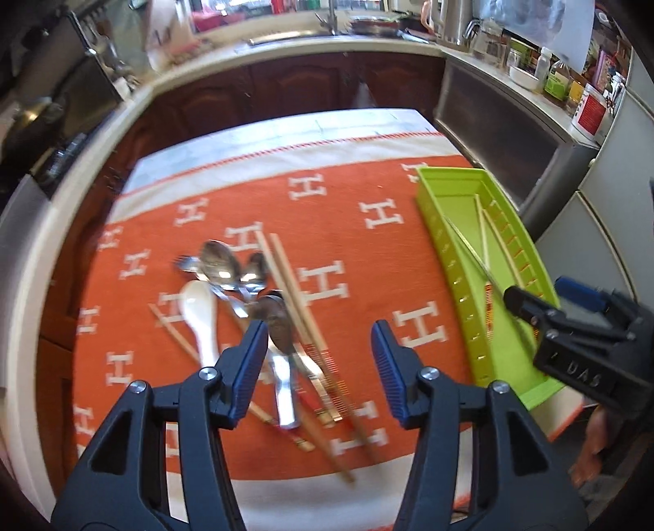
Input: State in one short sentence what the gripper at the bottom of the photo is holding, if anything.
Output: The gripper at the bottom is open and isn't holding anything.
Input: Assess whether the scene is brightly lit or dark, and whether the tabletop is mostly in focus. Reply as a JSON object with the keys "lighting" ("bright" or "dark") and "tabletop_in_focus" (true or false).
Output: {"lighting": "bright", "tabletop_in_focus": true}
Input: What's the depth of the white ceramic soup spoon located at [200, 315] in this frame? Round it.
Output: 9 in, roughly.
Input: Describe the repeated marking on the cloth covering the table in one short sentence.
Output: The cloth has repeated white H-shaped markings on an orange-red background.
